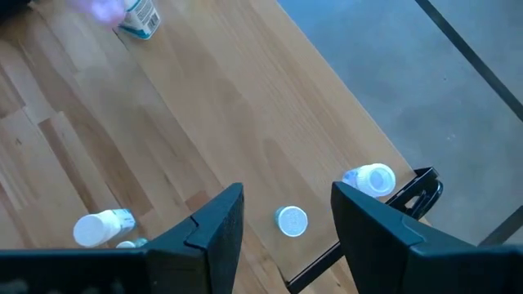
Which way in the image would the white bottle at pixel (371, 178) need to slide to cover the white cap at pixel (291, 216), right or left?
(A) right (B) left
(B)

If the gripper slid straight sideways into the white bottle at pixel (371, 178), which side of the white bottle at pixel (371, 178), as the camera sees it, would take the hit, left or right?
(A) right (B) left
(B)

